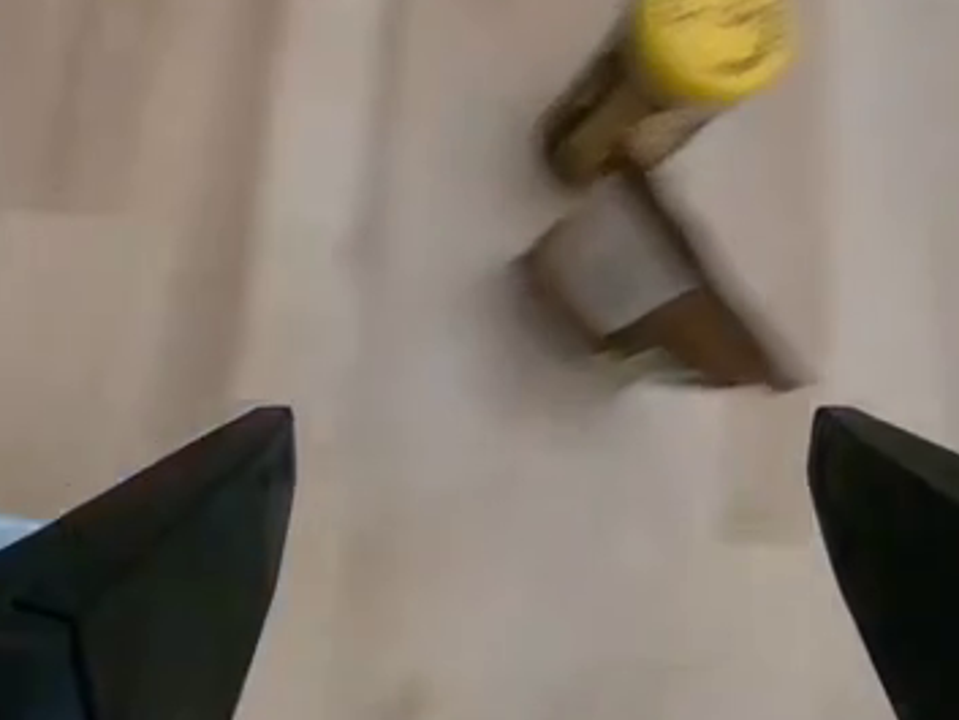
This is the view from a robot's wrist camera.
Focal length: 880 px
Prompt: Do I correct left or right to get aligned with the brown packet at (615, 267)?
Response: Looks like right.

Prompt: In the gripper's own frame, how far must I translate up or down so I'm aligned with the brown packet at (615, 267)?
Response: Go 3.2 centimeters down.

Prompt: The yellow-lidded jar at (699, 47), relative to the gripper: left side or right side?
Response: Right, no doubt.

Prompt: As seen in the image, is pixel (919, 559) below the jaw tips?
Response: Yes.

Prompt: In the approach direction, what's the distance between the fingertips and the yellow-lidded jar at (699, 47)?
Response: Approx. 16.5 centimeters.

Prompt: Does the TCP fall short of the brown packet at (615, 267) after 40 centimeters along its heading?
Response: No.

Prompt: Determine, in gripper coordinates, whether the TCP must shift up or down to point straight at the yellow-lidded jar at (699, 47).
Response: Move up.

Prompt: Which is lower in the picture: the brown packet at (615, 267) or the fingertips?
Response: In the picture, the fingertips appear lower than the brown packet at (615, 267).

